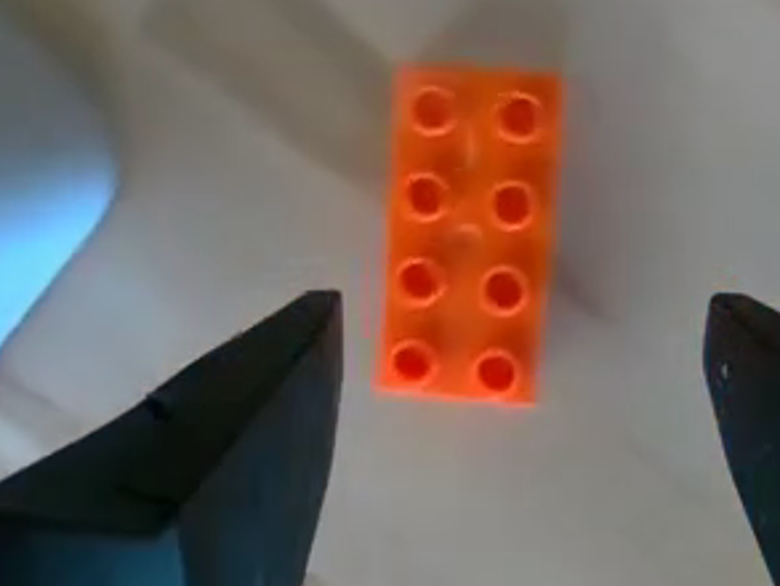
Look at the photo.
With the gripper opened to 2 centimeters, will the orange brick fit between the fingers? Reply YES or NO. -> NO.
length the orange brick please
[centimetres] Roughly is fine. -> 6 centimeters or so.
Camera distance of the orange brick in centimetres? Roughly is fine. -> 16 centimeters or so.
